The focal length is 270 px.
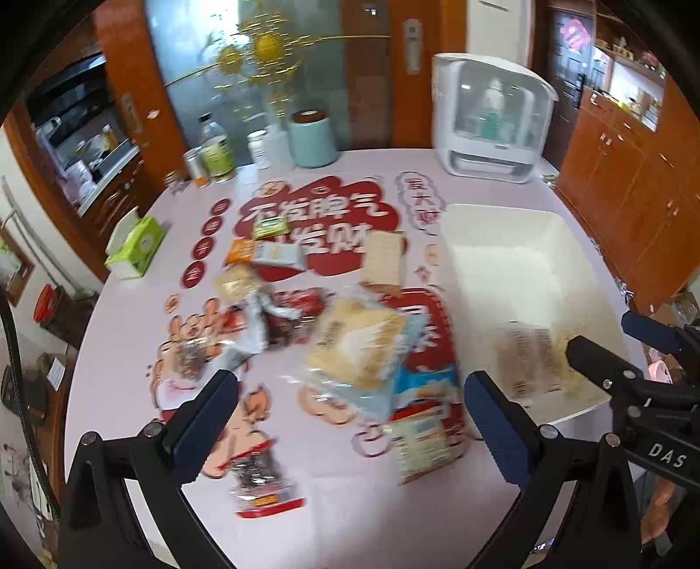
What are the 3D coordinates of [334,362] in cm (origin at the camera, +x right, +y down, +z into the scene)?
(-1.6, 7.2, 29.1)

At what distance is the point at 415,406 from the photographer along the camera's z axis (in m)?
0.272

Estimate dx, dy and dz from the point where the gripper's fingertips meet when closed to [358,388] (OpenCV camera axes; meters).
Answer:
(0.011, 0.062, 0.143)

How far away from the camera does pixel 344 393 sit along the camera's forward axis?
0.274 metres

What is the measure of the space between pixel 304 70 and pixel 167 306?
23.81 inches

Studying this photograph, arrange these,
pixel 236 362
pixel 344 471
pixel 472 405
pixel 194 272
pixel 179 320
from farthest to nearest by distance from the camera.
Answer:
1. pixel 194 272
2. pixel 179 320
3. pixel 236 362
4. pixel 344 471
5. pixel 472 405

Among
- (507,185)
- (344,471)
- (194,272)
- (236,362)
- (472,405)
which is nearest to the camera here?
(472,405)

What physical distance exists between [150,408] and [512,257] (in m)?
0.617

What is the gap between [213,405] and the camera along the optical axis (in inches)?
3.29

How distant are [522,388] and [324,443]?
22.9cm

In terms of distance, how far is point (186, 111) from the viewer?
49.9 centimetres

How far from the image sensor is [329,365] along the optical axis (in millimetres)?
290

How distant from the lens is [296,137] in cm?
52.6

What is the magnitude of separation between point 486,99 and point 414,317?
0.487m

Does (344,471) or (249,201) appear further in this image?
(249,201)

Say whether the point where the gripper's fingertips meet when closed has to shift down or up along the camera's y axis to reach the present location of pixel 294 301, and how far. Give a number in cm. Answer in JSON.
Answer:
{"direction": "up", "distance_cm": 2.8}

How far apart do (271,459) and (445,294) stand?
12.10 inches

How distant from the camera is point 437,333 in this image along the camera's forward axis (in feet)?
1.089

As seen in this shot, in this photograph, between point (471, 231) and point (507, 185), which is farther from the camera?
point (507, 185)

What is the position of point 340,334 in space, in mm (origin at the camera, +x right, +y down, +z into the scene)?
(-9, 44, 310)

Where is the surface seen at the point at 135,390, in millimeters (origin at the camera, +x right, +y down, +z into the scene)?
(-330, 146, 303)

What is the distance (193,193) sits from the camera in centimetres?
59.7

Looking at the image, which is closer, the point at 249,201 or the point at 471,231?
the point at 471,231

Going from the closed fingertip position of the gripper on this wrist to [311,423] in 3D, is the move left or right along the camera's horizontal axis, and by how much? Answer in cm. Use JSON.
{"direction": "left", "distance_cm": 4.2}

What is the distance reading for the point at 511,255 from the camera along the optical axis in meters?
0.393

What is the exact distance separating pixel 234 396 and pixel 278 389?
219mm

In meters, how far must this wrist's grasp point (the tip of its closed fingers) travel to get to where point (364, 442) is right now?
0.183
